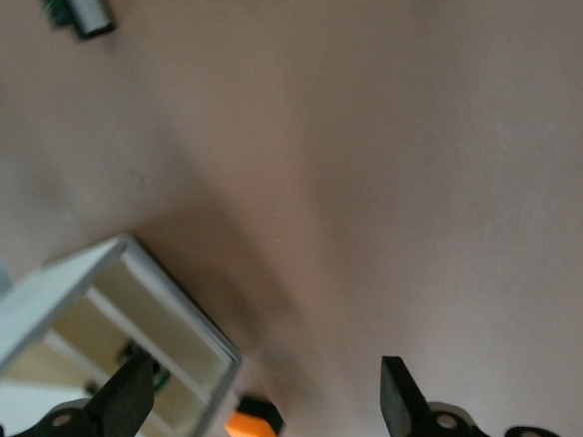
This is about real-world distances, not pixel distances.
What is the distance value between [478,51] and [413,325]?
0.934 ft

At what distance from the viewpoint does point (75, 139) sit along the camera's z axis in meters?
0.454

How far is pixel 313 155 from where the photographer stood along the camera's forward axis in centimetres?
34.0

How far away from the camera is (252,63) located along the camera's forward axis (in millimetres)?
311

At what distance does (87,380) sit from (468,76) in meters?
0.549

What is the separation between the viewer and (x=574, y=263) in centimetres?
30.6

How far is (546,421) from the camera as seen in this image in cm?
43.2

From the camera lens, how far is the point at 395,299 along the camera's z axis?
0.408 metres

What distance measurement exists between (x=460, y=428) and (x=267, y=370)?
1.835ft

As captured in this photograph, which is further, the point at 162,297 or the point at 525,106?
the point at 162,297

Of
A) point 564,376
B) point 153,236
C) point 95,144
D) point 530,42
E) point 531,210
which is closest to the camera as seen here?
point 530,42

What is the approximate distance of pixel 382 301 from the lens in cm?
41.8

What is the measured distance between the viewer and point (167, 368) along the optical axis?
0.534m

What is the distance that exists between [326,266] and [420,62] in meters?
0.227

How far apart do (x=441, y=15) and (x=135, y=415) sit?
269mm

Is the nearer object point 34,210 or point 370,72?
point 370,72

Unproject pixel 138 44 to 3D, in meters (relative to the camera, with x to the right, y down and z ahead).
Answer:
(-0.134, -0.153, 0.342)

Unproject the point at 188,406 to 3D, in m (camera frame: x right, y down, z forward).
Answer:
(-0.151, 0.276, 0.554)

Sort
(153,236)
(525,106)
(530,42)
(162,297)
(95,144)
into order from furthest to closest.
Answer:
(162,297), (153,236), (95,144), (525,106), (530,42)

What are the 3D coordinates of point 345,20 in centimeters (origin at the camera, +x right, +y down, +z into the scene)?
(3.7, -13.5, 26.6)

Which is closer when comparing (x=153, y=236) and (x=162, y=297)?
(x=153, y=236)

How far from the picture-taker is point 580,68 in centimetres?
23.2

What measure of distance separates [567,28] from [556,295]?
0.710ft
